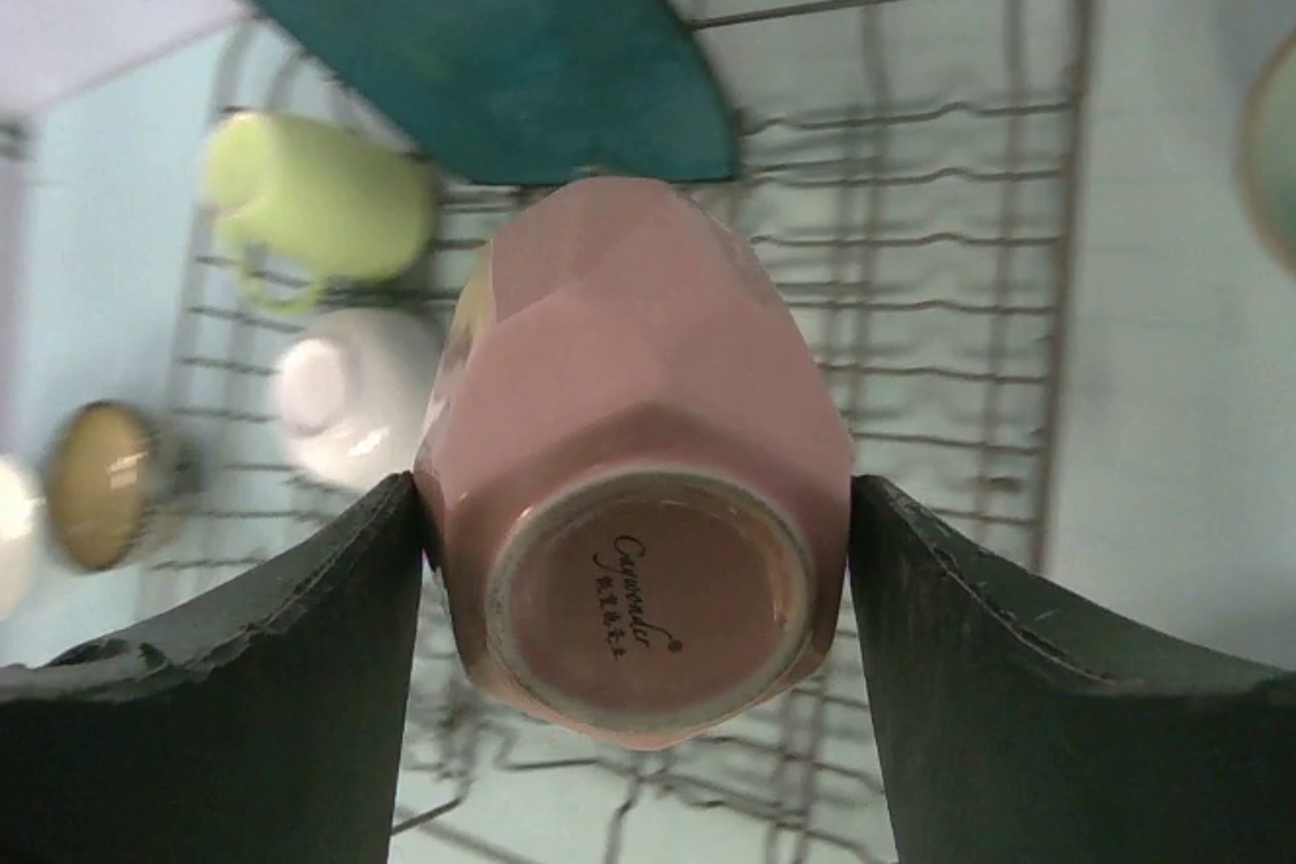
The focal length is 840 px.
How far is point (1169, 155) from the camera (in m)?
0.336
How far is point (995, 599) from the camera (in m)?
0.089
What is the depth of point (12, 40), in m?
0.637
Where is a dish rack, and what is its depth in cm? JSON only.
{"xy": [894, 38], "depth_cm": 39.2}
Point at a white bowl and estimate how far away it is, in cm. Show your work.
Location: (352, 380)
Edge pixels: (329, 483), (368, 310)
Apparent size = √((368 - 329)² + (483 - 310)²) = 177 px
Real size ≈ 9.9 cm
Depth = focal length · real size / apparent size = 840 · 9.9 / 177 = 47.0 cm
